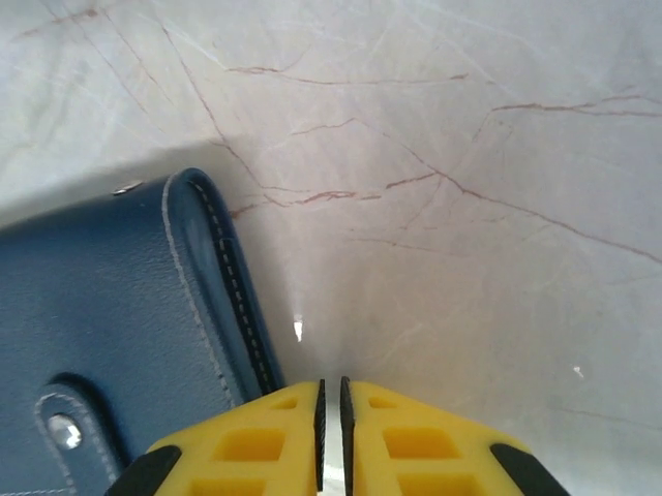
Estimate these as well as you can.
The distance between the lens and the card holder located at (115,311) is 3.5 in.
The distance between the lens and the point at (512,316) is 3.2 in.
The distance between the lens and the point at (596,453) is 3.3 in.
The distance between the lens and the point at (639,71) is 2.6 in.
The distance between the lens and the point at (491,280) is 3.2 in.
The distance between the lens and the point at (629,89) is 2.6 in.
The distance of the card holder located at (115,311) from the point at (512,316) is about 3.3 in.
